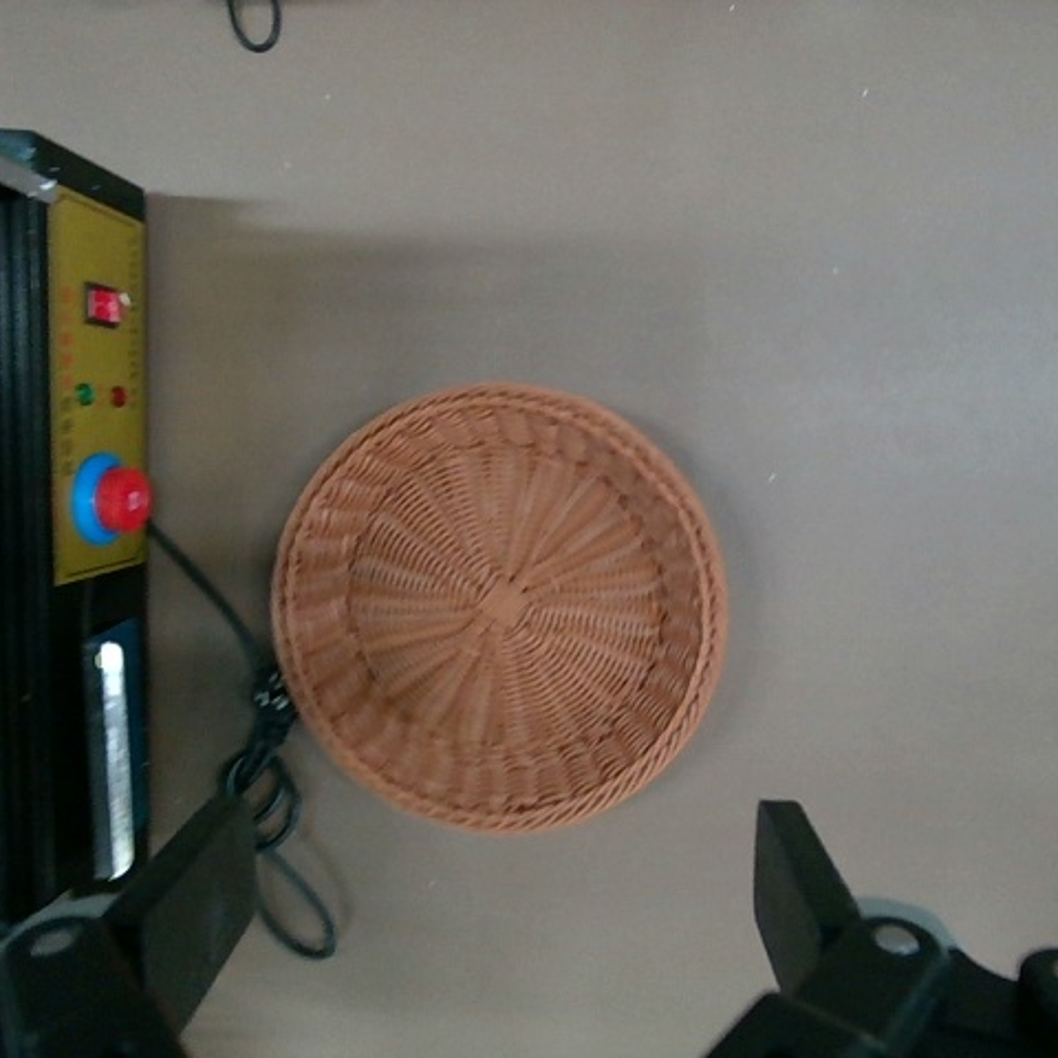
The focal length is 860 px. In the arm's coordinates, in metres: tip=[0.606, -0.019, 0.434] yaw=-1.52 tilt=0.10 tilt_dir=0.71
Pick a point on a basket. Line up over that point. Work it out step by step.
Basket: at (497, 594)
Going straight down, the gripper lands at: (592, 563)
Offset right in the image ≈ -0.066 m
Offset up in the image ≈ -0.021 m
Image right, in the arm's axes = (cos(yaw), sin(yaw)) = (cos(-1.52), sin(-1.52)) = (0.051, -0.999)
Image up, in the arm's axes = (-sin(yaw), cos(yaw)) = (0.999, 0.051)
Move = offset right × image right + offset up × image up = -0.066 × (0.051, -0.999) + (-0.021) × (0.999, 0.051) = (-0.024, 0.065) m
Goal = tip + move = (0.606, -0.019) + (-0.024, 0.065) = (0.582, 0.046) m
Length of the move = √((-0.024)² + 0.065²) = 0.069 m
Already lined up (within 0.02 m)? 0.069 ≥ 0.02, so no
